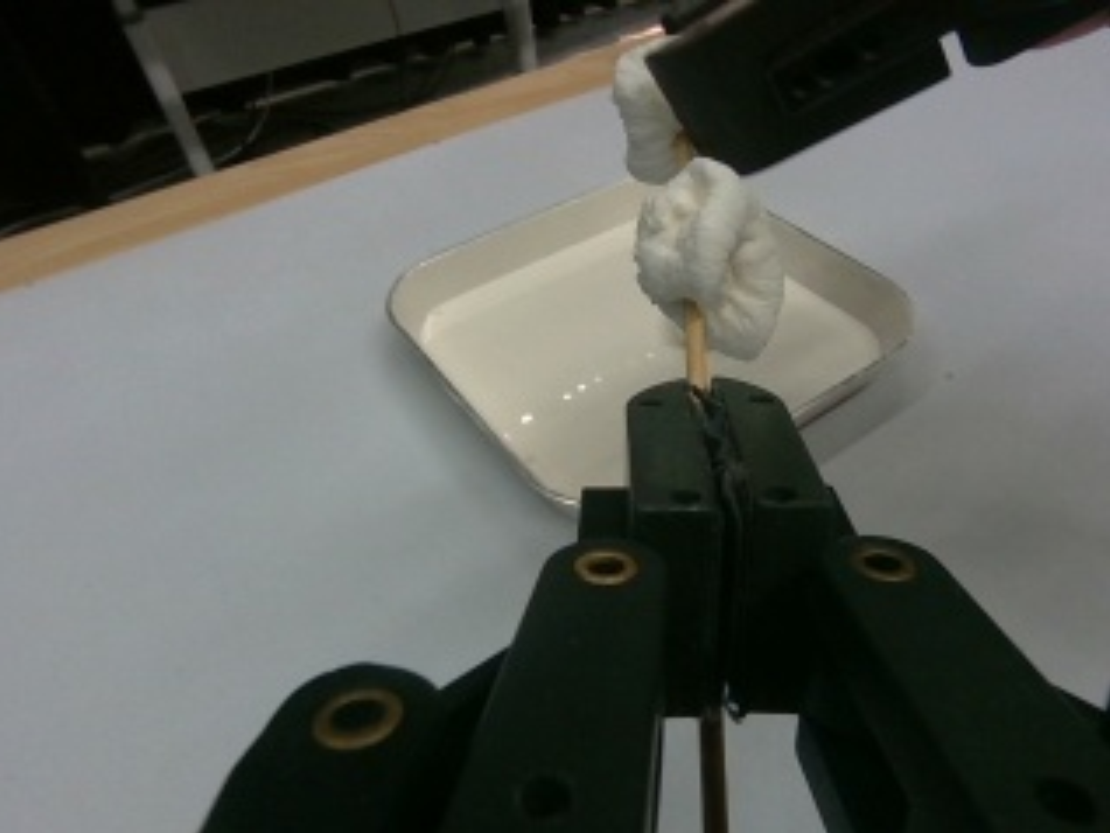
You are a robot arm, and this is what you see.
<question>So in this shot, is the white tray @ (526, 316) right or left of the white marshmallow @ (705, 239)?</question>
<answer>left</answer>
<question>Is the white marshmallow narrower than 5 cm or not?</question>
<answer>yes</answer>
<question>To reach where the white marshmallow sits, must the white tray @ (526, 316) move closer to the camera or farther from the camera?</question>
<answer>closer</answer>
